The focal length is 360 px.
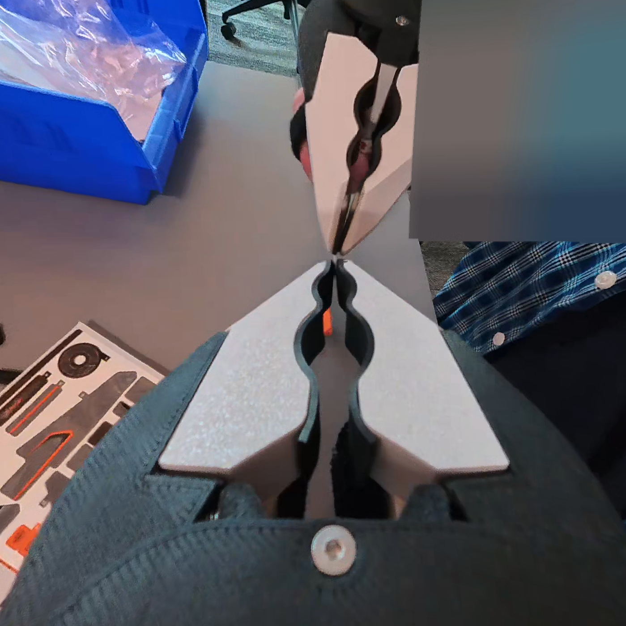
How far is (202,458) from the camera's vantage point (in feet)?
0.221

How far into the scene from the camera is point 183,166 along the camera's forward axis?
1.128 feet

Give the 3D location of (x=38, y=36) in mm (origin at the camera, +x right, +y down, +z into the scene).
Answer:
(-197, -200, 266)

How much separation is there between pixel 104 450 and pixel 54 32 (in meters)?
0.361

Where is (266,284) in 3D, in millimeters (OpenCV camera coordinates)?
(-37, -25, 306)

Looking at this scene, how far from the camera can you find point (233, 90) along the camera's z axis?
405 mm

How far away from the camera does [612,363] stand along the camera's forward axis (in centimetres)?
19.6

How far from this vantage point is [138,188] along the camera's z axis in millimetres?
290

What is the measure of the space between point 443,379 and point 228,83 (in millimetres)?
449

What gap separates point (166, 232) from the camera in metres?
0.308

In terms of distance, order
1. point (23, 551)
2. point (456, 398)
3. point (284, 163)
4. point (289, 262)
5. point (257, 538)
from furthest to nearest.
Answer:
point (284, 163)
point (289, 262)
point (23, 551)
point (456, 398)
point (257, 538)

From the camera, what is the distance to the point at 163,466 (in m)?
0.067

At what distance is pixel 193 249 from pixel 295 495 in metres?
0.204

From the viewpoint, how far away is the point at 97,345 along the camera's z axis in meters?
0.250

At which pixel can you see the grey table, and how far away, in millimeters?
(46,266), 277 millimeters

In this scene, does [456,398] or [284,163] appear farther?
[284,163]

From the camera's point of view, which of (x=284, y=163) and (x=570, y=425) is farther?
(x=284, y=163)

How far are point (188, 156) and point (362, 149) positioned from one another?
0.793 ft
